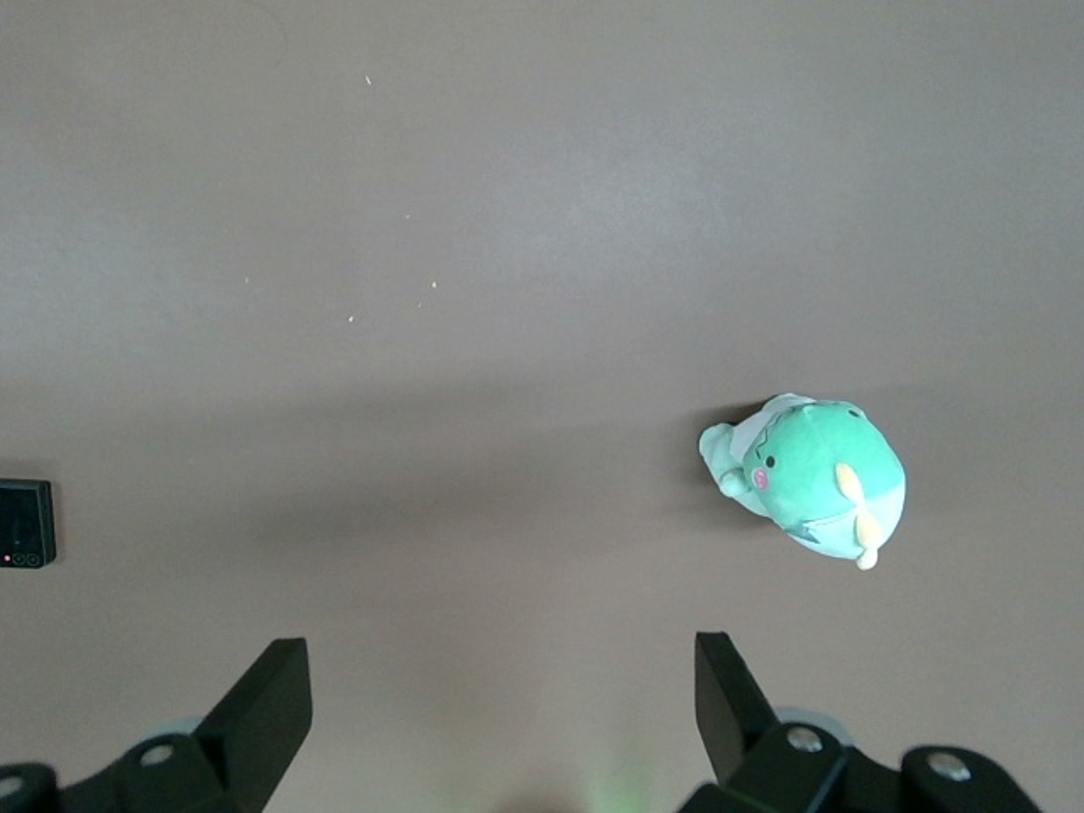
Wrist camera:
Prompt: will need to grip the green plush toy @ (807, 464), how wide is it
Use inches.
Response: About 3.8 inches

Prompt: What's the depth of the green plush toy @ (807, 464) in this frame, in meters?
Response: About 0.440 meters

